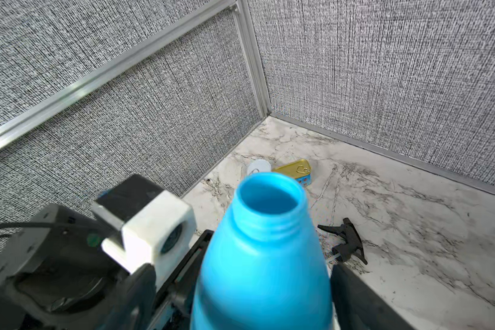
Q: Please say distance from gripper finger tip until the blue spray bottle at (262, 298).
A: Close to 0.024 meters.
